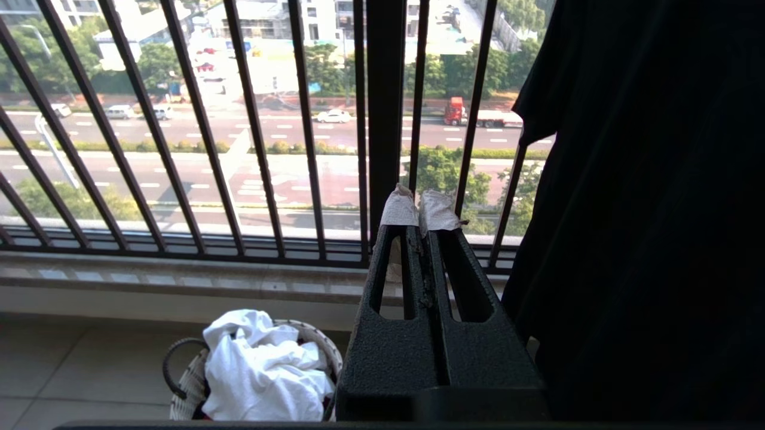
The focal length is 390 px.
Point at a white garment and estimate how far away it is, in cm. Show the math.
Position in the image: (269, 381)
Edge pixels: (206, 364), (326, 365)
Span in pixels = √((326 − 206)² + (365 − 364)²) = 120 px
Actual span ≈ 27.8 cm
Depth = focal length × actual span / span in pixels = 390 × 27.8 / 120 = 90.3 cm
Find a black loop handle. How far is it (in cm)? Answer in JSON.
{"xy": [195, 341], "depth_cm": 94.5}
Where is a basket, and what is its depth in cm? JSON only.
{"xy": [189, 390], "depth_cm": 92.2}
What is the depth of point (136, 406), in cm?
119.8
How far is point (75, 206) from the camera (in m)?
1.196
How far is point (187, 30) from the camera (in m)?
0.831
